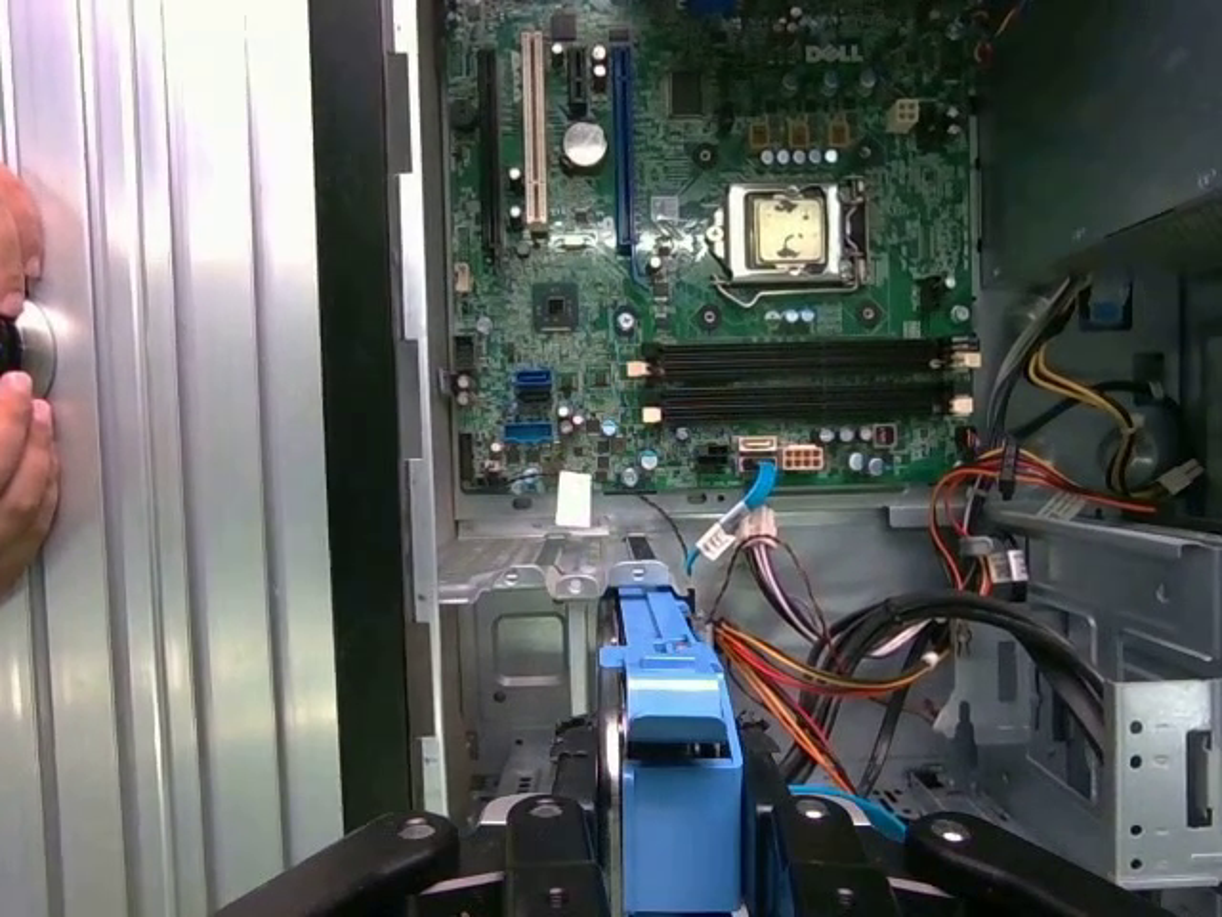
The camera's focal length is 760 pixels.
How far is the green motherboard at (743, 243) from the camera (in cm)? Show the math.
True size ≈ 24.7 cm
Edge pixels: (451, 247), (972, 241)
Size in the image = √((972 - 451)² + (247 - 241)²) = 521 px
Depth = focal length · true size / size in the image = 760 · 24.7 / 521 = 36.0 cm
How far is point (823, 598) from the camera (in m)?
0.372
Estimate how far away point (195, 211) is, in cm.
36.7
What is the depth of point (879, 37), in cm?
35.2
